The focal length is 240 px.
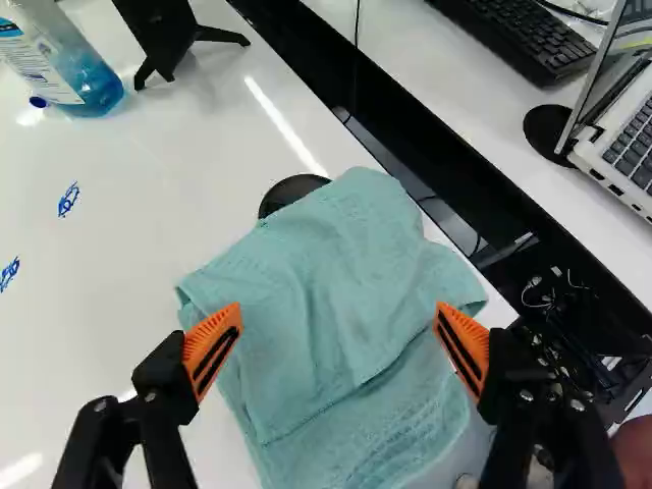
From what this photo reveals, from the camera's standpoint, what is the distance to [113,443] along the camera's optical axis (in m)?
0.100

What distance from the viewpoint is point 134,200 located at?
24.0cm

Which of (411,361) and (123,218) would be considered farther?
(123,218)

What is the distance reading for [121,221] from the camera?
0.232 m

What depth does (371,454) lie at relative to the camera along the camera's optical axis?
0.144 metres

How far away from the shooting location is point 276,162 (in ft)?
0.841

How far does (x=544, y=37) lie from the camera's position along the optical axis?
0.934ft

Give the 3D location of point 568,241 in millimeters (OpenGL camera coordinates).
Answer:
(220, 12, -225)

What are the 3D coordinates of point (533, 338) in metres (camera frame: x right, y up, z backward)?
(0.616, -0.261, -0.748)

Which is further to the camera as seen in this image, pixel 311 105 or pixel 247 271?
pixel 311 105

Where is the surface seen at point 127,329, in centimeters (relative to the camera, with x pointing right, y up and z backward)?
(-17.0, -6.1, -19.7)

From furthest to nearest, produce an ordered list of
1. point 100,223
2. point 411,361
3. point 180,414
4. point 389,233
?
point 100,223 > point 389,233 > point 411,361 > point 180,414

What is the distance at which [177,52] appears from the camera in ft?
0.778

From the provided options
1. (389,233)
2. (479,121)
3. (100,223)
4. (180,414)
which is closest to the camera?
(180,414)

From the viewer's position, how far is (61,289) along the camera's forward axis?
20.8 centimetres

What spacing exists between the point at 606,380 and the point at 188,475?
1071mm

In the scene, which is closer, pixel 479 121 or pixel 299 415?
pixel 299 415

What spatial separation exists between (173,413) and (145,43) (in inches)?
11.53

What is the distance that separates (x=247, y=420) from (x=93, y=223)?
0.768 ft

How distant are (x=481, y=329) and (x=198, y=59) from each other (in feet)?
1.416

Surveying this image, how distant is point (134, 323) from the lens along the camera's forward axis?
7.83 inches

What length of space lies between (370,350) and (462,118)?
268mm

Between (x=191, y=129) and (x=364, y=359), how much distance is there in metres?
0.298
